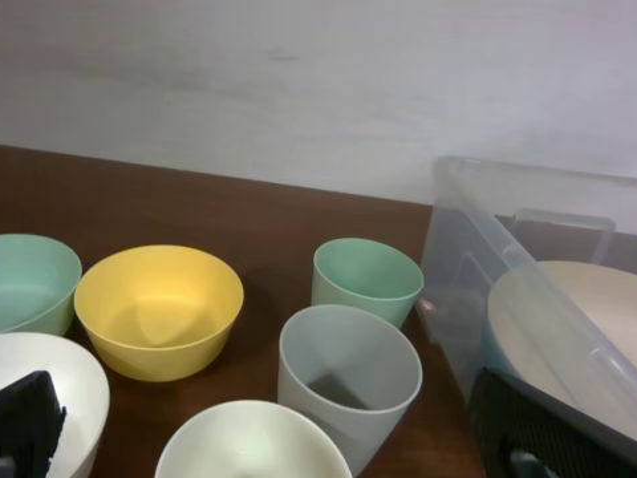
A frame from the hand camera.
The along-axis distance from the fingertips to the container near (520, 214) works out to 28.9 cm.
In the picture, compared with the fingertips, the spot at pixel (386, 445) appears lower.
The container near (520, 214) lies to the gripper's right.
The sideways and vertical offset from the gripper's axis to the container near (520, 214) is 22.8 cm right and 7.8 cm down.
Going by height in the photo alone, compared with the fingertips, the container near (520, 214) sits higher.
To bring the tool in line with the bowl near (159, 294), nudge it left.
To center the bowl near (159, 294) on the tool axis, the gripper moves 9.4 cm left and 13.2 cm down.
